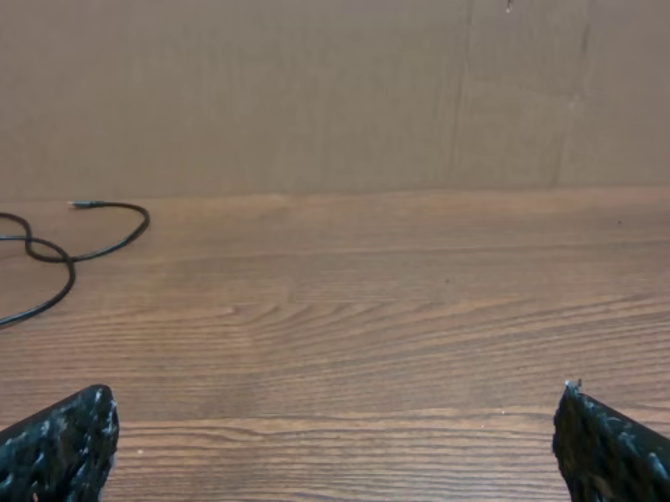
As for the surface at (606, 398) and the surface at (440, 70), the farther away is the surface at (440, 70).
The surface at (57, 98) lies at roughly 568 mm from the camera.
The camera depth at the surface at (341, 142) is 595 mm.
The surface at (341, 142) and the surface at (440, 70) are 151 mm apart.
In terms of distance to the camera, between the surface at (126, 437) and the surface at (572, 128) the larger belongs to the surface at (572, 128).
A string stretched from the surface at (126, 437) to the surface at (57, 98) would measure 468 mm.
Looking through the camera, the surface at (182, 350) is about 357 mm away.
Between the surface at (606, 398) and the surface at (572, 128), the distance is 406 mm.
